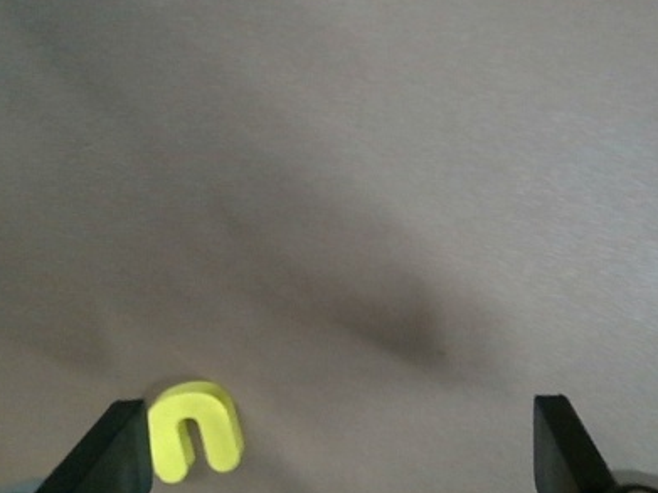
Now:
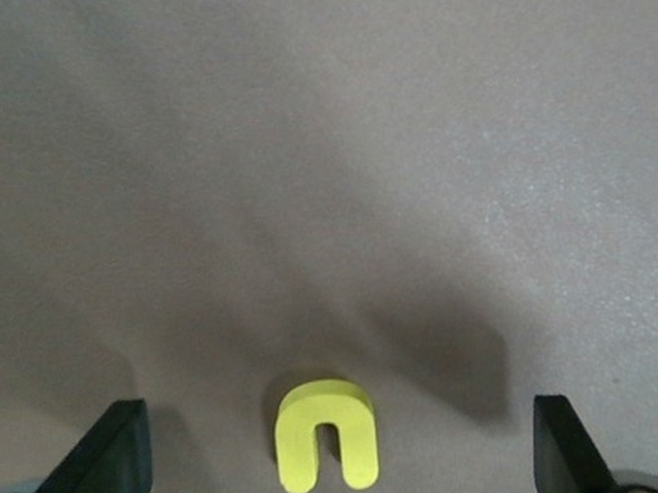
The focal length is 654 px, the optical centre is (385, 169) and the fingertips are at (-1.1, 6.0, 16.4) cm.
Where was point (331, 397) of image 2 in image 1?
[191, 396]
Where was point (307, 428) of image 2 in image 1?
[171, 423]
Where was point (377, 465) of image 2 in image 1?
[239, 450]
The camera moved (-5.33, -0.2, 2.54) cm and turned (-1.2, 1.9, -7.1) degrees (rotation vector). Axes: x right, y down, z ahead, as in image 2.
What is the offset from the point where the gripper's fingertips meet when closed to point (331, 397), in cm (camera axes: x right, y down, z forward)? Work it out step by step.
In image 1: (191, 396)
Lens distortion: small
Corrected for the turn = (191, 396) rotated by (1.2, -1.9, 7.1) degrees = (143, 356)
Shift in x = 143 - 331 = -188 px
Pixels from centre = 143 - 385 = -242 px
Depth = (focal length * move right - pixels from centre * move ahead) / shift = (654 * (-5.33) - (-242) * 2.54) / (-188) = (-3485.82 - (-614.68)) / (-188) = -2871.14 / (-188) = 15.3 cm
Right of the camera = (x - centre x) * depth / focal length = (331 - 385) * 15.3 / 654 = -1.3 cm
Down from the camera = (y - centre y) * depth / focal length = (397 - 169) * 15.3 / 654 = 5.3 cm
Offset = (right, down, depth) - fingertips = (-1.3, 5.3, 15.3) - (-1.1, 6.0, 16.4) = (-0.2, -0.7, -1.1) cm
Is that point where the fingertips would close? yes
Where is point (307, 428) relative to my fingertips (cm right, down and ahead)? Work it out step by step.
In image 1: (171, 423)
Lens distortion: small
Corrected for the turn = (171, 423) rotated by (1.2, -1.9, 7.1) degrees = (119, 381)
Shift in x = 119 - 307 = -188 px
Pixels from centre = 119 - 385 = -266 px
Depth = (focal length * move right - pixels from centre * move ahead) / shift = (654 * (-5.33) - (-266) * 2.54) / (-188) = (-3485.82 - (-675.64)) / (-188) = -2810.18 / (-188) = 14.9 cm
Right of the camera = (x - centre x) * depth / focal length = (307 - 385) * 14.9 / 654 = -1.8 cm
Down from the camera = (y - centre y) * depth / focal length = (428 - 169) * 14.9 / 654 = 5.9 cm
Offset = (right, down, depth) - fingertips = (-1.8, 5.9, 14.9) - (-1.1, 6.0, 16.4) = (-0.7, -0.1, -1.5) cm
Is that point where the fingertips would close? yes
